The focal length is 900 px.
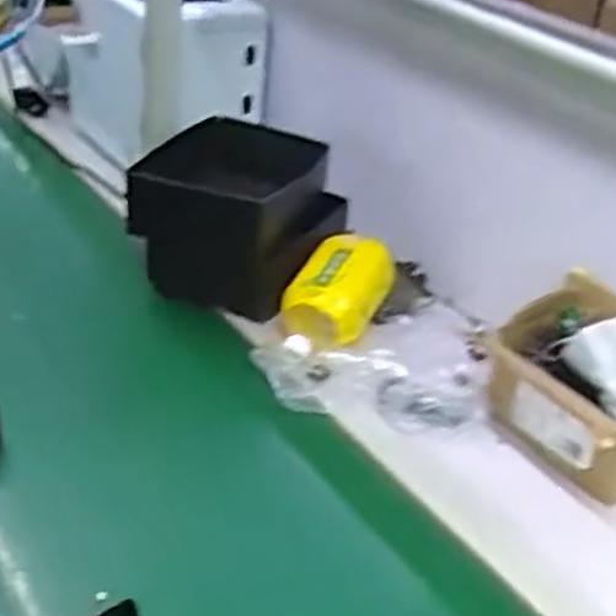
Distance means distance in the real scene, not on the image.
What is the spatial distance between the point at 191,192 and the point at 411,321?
33.0 centimetres

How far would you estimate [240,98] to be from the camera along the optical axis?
1.557 meters

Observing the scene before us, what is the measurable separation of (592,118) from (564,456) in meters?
0.503

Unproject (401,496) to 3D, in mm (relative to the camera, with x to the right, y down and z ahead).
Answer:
(101, 203, 975)

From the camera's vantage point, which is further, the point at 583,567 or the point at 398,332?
the point at 398,332

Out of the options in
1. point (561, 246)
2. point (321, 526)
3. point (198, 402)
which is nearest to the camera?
point (321, 526)

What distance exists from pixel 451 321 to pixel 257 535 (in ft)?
1.210

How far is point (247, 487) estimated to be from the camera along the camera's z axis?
1067mm

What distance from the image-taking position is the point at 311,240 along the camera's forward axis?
46.46 inches

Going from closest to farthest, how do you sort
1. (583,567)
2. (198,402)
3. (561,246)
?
1. (583,567)
2. (198,402)
3. (561,246)

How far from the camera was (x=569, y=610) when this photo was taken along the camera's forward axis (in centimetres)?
81.0

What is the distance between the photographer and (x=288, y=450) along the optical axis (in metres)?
1.058

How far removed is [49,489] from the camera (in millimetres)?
1164

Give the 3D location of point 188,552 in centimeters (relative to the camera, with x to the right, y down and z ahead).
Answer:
(-14.0, 28.7, 107.1)

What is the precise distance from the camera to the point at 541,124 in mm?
1256

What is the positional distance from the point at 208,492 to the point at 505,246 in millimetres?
562

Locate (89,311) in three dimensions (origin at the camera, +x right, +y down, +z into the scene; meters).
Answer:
(-0.276, 0.004, 1.150)

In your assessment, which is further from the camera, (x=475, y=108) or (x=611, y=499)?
(x=475, y=108)

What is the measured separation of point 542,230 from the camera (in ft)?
4.251

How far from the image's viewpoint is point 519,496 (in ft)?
3.040

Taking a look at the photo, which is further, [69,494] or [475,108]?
[475,108]

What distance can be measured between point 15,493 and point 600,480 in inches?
28.75
